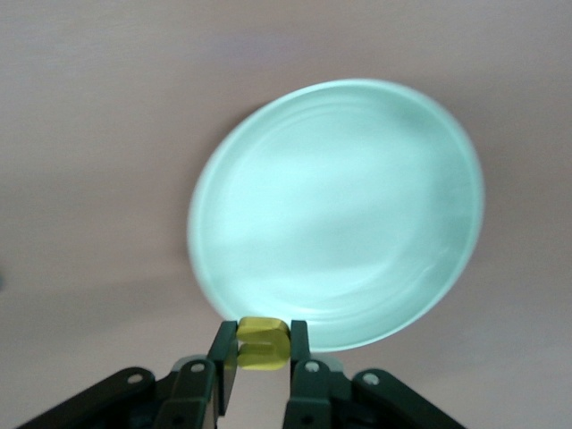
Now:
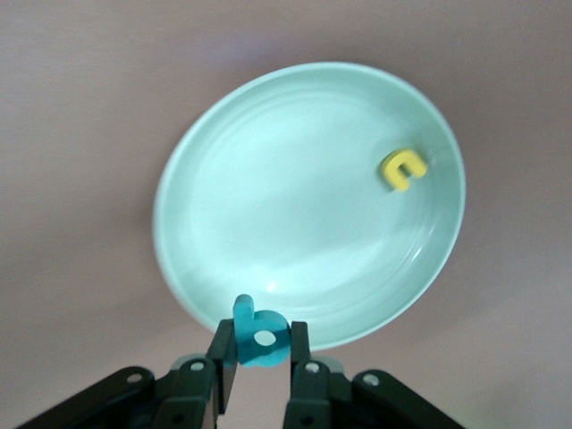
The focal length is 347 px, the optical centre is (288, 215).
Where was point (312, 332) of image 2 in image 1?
[312, 335]
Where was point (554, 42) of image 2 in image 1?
out of view
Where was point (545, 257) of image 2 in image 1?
[531, 308]
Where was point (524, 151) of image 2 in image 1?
[531, 204]
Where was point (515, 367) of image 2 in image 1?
[484, 412]
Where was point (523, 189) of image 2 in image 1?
[524, 238]
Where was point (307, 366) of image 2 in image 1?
on the gripper
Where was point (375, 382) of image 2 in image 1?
on the gripper
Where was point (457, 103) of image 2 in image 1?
[483, 147]
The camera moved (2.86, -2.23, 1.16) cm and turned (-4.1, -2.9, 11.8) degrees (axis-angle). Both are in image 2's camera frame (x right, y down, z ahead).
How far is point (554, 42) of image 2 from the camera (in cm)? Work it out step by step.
Match in image 1: out of view, so can't triangulate
Estimated depth ~ 22.1 cm
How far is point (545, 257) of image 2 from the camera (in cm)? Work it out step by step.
Match in image 1: (531, 308)
Lens distortion: small
Corrected for the turn = (531, 308) rotated by (4.1, 2.9, -11.8) degrees = (567, 231)
Shift in y = 231 - 257 = -26 px
Pixels from centre = 231 - 215 = 16 px
Depth = (focal length * move down - pixels from centre * move ahead) / shift = (347 * (-2.23) - 16 * 1.16) / (-26) = (-773.81 - 18.56) / (-26) = -792.37 / (-26) = 30.5 cm
